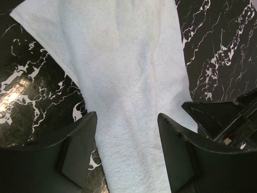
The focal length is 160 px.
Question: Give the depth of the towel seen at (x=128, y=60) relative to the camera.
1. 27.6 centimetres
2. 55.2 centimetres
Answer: 1

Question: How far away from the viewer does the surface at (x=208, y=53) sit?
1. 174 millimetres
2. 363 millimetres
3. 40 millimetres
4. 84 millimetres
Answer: 2

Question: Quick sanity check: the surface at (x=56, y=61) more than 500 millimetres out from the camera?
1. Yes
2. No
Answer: 2

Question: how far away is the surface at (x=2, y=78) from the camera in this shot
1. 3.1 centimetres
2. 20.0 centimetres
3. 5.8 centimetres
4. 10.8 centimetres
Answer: 2

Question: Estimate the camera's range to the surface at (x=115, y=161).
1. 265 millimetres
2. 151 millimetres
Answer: 1

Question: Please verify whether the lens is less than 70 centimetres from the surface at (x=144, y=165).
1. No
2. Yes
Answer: 2

